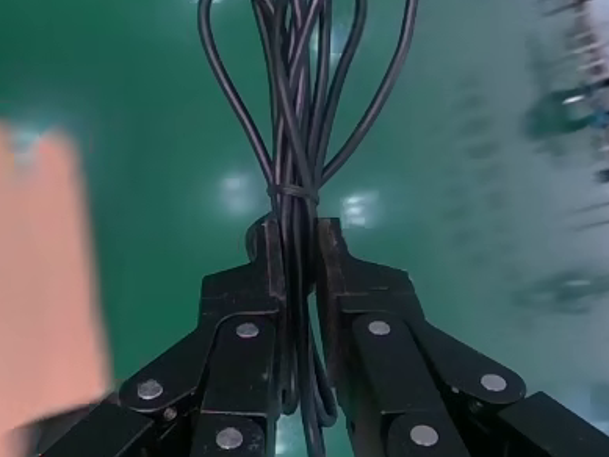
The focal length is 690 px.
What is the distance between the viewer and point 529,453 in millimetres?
92

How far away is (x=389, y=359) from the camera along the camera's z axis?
106mm

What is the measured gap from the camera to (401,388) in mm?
99

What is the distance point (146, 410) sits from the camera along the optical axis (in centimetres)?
9.4

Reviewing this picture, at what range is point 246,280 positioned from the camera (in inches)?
5.19

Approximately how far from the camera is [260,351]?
10.9 cm
